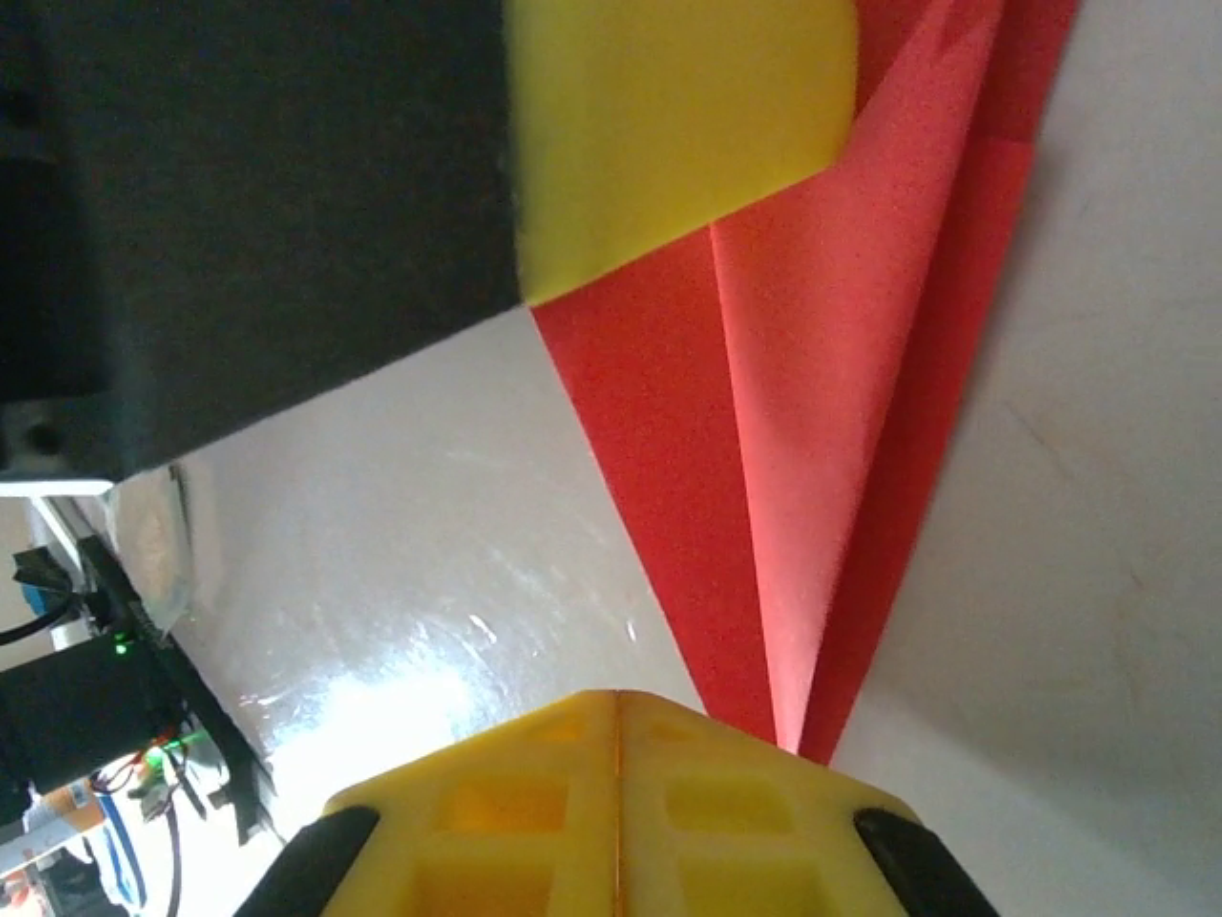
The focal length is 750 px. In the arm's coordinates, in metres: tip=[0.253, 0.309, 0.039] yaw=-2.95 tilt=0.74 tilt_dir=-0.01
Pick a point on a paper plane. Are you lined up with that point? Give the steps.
Paper plane: at (802, 421)
Going straight down, the gripper lands at: (736, 640)
Gap right in the picture ≈ 0.009 m
Gap up in the picture ≈ 0.036 m
Picture right, in the arm's axes = (cos(yaw), sin(yaw)) = (cos(-2.95), sin(-2.95)) = (-0.982, -0.190)
Picture up, in the arm's axes = (-sin(yaw), cos(yaw)) = (0.190, -0.982)
Move = gap right × picture right + gap up × picture up = 0.009 × (-0.982, -0.190) + 0.036 × (0.190, -0.982) = (-0.002, -0.037) m
Goal = tip + move = (0.253, 0.309) + (-0.002, -0.037) = (0.251, 0.272) m
Distance to move = √((-0.002)² + (-0.037)²) = 0.037 m
Lined up (within 0.02 m)? 0.037 ≥ 0.02, so no
